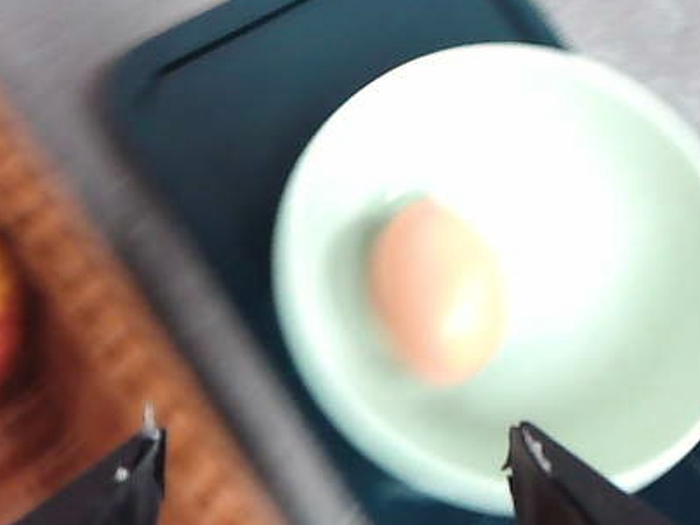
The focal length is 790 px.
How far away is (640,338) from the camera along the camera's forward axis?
263 millimetres

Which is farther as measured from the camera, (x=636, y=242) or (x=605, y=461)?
(x=636, y=242)

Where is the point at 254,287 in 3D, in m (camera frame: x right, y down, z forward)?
(-0.033, 0.009, 0.274)

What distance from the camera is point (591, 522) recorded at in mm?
95

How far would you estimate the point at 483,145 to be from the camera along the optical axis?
278 mm

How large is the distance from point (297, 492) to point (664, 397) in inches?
4.68

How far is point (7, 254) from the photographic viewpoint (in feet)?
0.716

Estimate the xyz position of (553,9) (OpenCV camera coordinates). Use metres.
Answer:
(0.083, -0.103, 0.323)

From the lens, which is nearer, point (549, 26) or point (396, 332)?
point (396, 332)

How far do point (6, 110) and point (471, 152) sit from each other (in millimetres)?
168

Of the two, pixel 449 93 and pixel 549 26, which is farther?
pixel 549 26

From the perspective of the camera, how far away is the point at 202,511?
0.198 m

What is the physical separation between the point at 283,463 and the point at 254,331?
4.5 cm

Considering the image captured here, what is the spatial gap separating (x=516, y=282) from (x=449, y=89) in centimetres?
7.8

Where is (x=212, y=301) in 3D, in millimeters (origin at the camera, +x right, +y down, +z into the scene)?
(-48, 14, 275)

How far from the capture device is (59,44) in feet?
0.969

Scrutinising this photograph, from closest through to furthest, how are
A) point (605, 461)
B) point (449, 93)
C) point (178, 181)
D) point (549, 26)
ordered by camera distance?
point (605, 461) → point (449, 93) → point (178, 181) → point (549, 26)

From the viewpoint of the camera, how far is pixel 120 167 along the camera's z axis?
0.934 feet

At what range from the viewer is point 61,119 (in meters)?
0.288

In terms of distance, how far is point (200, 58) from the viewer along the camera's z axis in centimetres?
29.6

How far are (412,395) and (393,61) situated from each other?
131 millimetres

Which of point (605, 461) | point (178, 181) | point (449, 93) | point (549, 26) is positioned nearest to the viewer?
point (605, 461)

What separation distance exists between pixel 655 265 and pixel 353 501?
127 mm
